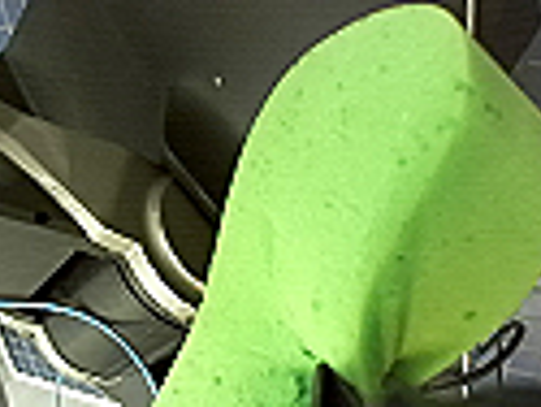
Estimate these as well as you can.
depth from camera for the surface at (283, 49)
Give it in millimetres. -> 257 mm from the camera.
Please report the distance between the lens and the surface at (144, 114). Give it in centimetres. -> The camera is 33.1 cm from the surface at (144, 114).
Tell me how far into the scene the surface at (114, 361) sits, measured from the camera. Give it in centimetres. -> Roughly 31.4 cm.
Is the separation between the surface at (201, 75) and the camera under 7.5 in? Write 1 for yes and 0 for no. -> 0
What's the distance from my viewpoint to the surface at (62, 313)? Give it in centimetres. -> Maybe 30.4 cm.
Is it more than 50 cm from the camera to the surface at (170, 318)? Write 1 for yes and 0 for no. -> 0
